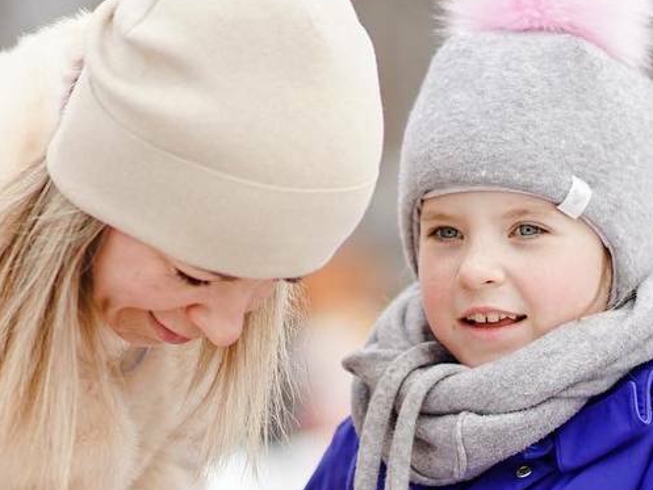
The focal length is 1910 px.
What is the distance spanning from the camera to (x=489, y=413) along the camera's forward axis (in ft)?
8.43

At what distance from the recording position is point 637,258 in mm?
2664

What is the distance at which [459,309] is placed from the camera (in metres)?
2.64

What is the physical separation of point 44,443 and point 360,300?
963cm

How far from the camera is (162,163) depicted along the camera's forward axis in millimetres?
2113

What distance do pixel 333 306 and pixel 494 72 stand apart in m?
8.75

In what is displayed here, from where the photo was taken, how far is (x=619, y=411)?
99.8 inches

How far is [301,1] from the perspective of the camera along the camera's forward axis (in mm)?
2129

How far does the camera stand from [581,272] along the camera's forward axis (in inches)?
103

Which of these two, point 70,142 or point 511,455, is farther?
point 511,455

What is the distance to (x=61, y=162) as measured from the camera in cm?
219

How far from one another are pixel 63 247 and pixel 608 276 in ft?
2.78

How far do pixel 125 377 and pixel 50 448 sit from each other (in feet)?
0.63

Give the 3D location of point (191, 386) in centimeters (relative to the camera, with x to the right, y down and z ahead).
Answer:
(-18, 19, 256)

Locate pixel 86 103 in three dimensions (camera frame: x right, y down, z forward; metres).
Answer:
(-0.27, -0.16, 2.19)

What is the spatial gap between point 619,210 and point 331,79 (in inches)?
26.1

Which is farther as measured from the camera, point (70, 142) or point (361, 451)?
point (361, 451)

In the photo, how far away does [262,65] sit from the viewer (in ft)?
6.91

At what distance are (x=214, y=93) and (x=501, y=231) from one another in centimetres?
67

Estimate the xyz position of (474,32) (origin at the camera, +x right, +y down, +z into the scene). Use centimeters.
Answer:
(22, -31, 278)
